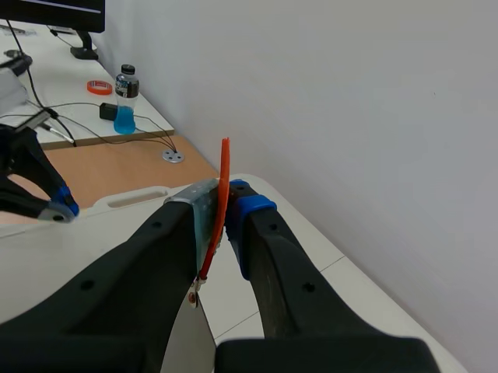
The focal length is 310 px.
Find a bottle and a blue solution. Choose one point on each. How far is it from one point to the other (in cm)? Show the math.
Bottle: at (127, 81), depth ≈ 91.5 cm
Blue solution: at (123, 122), depth ≈ 100.5 cm
Gap in the image plane ≈ 11.6 cm
Depth gap = 100.5 - 91.5 = 9.0 cm
Straight-line distance = √(gap in the image plane² + depth gap²) = √(11.6² + 9.0²) = 14.7 cm
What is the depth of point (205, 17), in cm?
89.7
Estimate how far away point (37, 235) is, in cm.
40.9
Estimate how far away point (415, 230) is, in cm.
60.0
